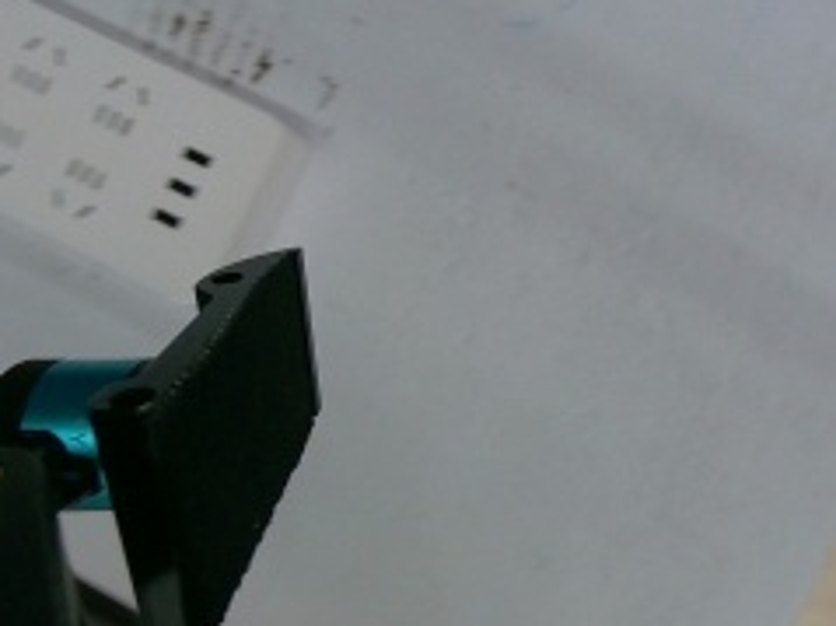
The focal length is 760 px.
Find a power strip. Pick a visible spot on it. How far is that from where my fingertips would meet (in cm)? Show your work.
Where the fingertips would meet: pixel (576, 337), depth ~ 11.2 cm
Power strip: pixel (113, 152), depth ~ 31.6 cm
Ahead = object depth - fingertip depth = 31.6 - 11.2 = 20.4 cm
Right of the fingertips ~ -17.7 cm
Down from the fingertips ~ -6.5 cm
Total distance = sqrt(ahead**2 + right**2 + down**2) = sqrt(20.4**2 + (-17.7)**2 + (-6.5)**2) = 27.8 cm
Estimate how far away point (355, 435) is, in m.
0.328
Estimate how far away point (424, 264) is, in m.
0.331
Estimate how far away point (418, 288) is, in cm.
33.1
